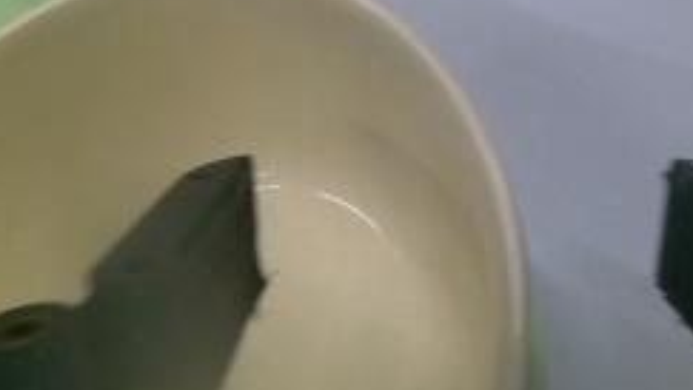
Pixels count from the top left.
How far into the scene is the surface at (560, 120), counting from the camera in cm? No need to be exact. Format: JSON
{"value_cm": 15}

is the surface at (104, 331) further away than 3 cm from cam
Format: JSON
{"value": true}

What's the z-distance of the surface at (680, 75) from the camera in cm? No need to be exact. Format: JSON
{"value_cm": 14}

